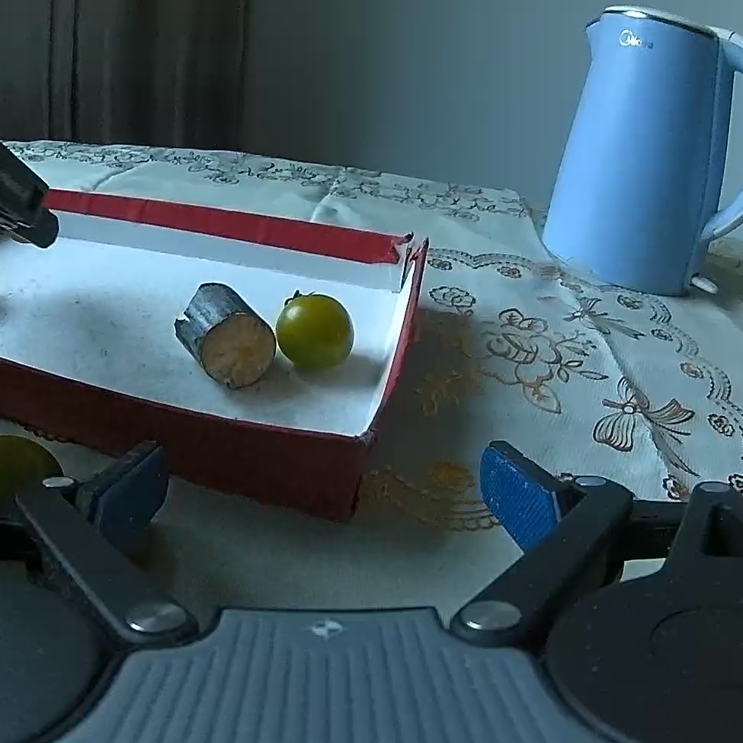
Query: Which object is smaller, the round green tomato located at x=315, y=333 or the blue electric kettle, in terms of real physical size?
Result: the round green tomato
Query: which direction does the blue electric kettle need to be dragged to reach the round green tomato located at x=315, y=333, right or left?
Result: left
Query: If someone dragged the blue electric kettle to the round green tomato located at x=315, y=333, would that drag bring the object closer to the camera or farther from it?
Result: closer
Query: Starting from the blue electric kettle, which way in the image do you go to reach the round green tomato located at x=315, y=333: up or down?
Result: down
